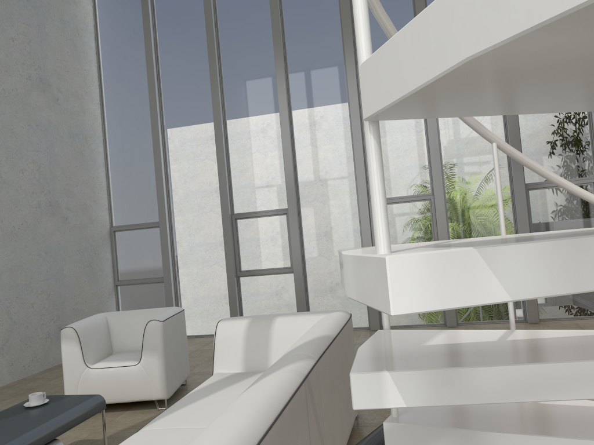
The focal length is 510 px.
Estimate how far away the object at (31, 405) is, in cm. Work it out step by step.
Opposite edges: (23, 405), (49, 401)
Real span ≈ 15.1 cm
Span in the image = √((49 − 23)² + (405 − 401)²) = 26 px
Distance = focal length × real span ÷ span in the image = 510 × 15.1 ÷ 26 = 296.2 cm
